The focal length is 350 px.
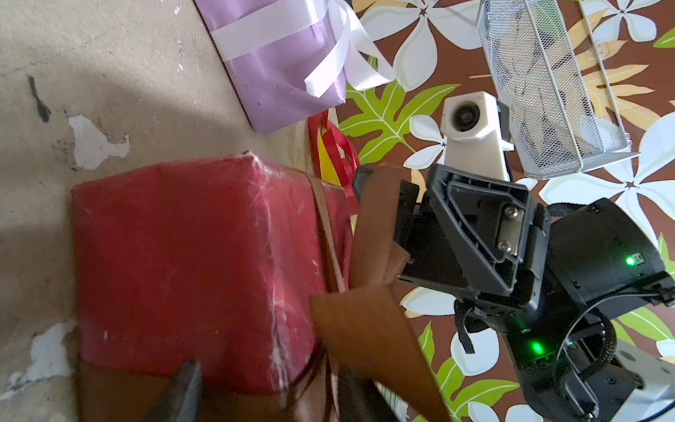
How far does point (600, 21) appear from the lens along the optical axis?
60.7 cm

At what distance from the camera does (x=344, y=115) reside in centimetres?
71.2

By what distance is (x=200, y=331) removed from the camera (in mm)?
95

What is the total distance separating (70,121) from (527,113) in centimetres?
61.9

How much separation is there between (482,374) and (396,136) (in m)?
0.44

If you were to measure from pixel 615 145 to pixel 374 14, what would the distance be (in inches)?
17.47

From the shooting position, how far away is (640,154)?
0.62 metres

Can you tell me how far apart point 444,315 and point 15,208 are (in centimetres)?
71.9

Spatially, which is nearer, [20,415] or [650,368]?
[20,415]

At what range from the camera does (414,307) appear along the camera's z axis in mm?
735

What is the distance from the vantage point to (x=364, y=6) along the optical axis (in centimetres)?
67.6

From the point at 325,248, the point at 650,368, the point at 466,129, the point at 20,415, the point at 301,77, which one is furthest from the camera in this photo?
the point at 650,368

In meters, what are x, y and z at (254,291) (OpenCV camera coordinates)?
(-0.023, 0.020, 0.093)

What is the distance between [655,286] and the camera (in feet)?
0.94

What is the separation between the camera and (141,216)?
102 millimetres

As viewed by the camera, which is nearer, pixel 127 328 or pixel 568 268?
pixel 127 328

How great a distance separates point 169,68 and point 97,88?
5.7cm

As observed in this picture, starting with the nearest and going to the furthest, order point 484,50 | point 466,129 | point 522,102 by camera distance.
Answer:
point 466,129 < point 522,102 < point 484,50

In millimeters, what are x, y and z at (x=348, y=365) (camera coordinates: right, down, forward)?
(2, 37, 94)

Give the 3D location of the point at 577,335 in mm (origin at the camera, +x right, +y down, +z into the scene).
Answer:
(177, 86, 310)

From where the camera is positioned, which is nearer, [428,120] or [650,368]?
[650,368]

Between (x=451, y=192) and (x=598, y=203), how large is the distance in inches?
6.15

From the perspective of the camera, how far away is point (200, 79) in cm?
20.9
